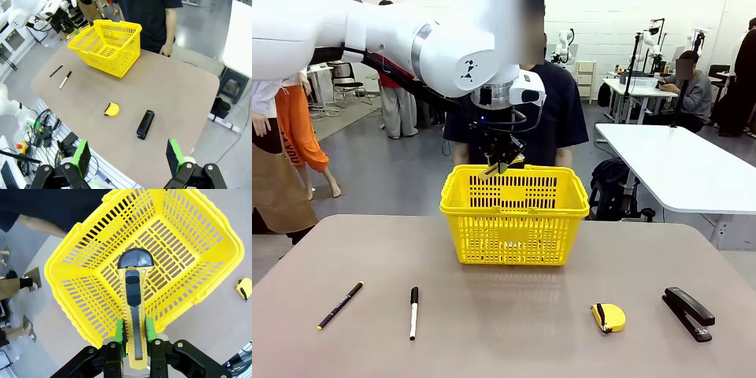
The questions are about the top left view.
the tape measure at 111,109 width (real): 61 millimeters
